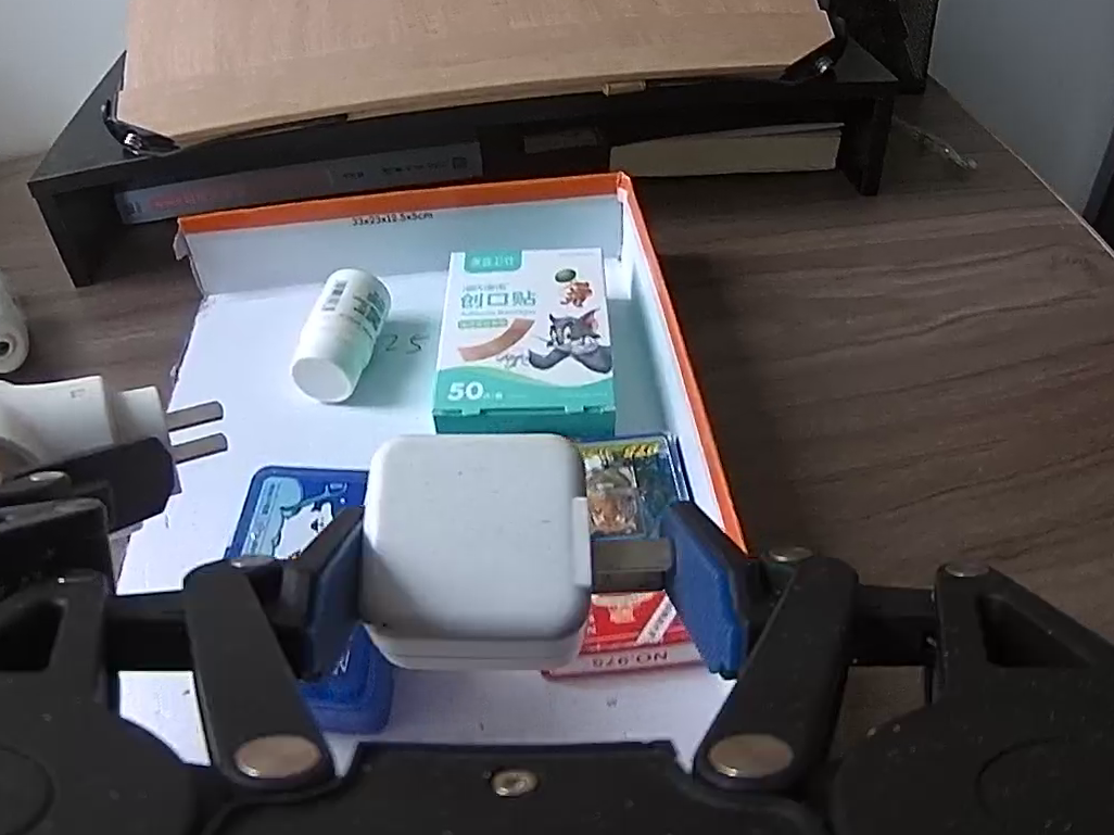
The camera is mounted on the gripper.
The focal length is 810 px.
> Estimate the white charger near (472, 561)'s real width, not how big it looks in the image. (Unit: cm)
My estimate is 3.6 centimeters.
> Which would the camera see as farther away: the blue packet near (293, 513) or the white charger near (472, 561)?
The blue packet.
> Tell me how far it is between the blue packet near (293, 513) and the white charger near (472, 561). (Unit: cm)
I'd say 16.0 centimeters.
